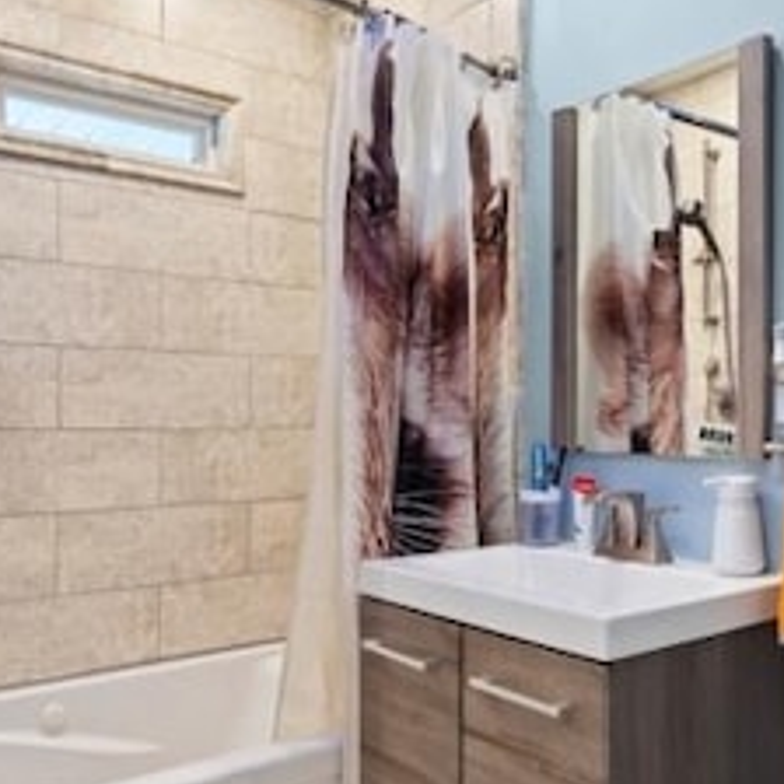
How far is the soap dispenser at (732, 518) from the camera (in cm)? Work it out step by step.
Edge pixels: (732, 473), (740, 576)
Physical size ≈ 19.7 cm
Size in the image = √((740 − 732)² + (576 − 473)²) = 103 px
Focal length ≈ 930 px
Distance = focal length × physical size ÷ size in the image = 930 × 19.7 ÷ 103 = 177.9 cm
